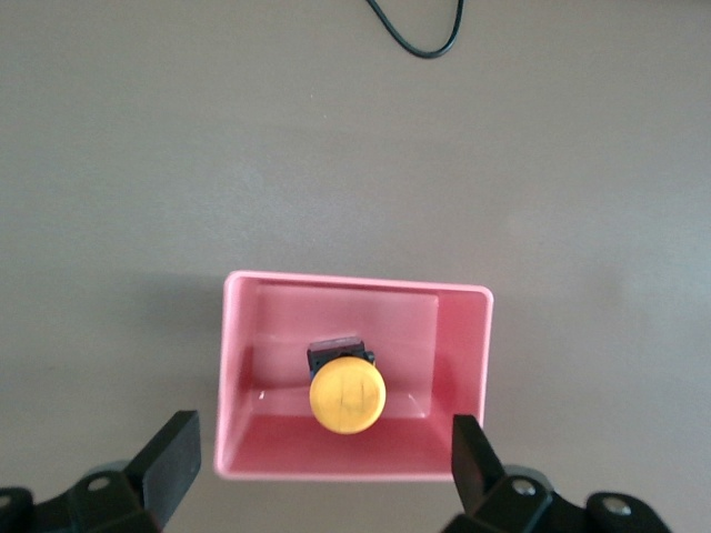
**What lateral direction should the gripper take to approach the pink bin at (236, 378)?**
left

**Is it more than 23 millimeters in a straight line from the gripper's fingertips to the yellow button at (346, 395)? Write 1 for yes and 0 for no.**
1

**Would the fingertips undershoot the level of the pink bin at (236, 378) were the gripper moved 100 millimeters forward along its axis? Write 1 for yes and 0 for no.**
0

